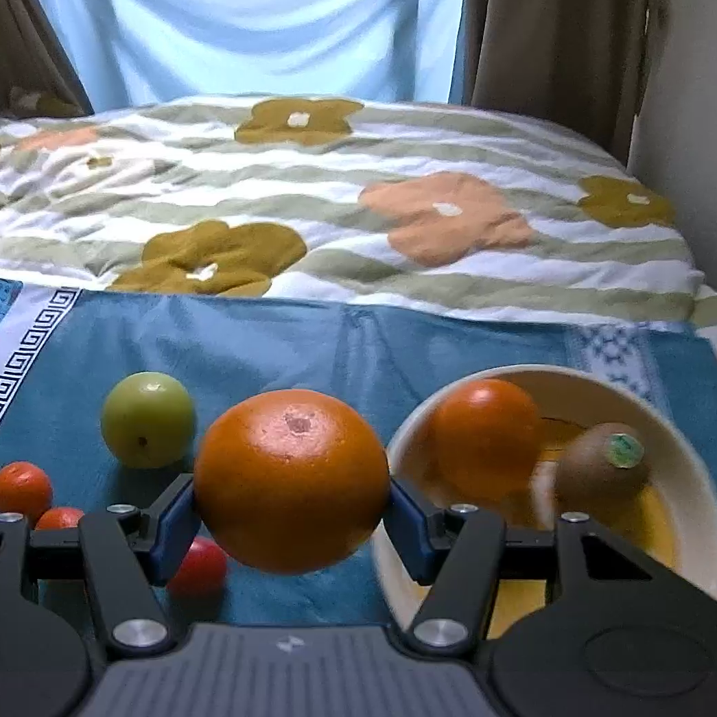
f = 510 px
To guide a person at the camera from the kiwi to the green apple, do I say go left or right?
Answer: left
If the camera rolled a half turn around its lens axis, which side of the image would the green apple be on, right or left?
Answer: right
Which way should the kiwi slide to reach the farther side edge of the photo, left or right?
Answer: left
